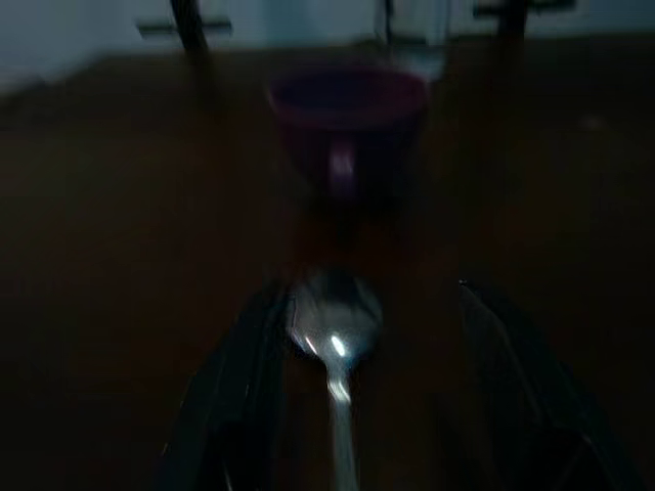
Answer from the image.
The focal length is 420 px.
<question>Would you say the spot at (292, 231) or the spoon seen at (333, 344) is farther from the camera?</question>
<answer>Looks like the spot at (292, 231).</answer>
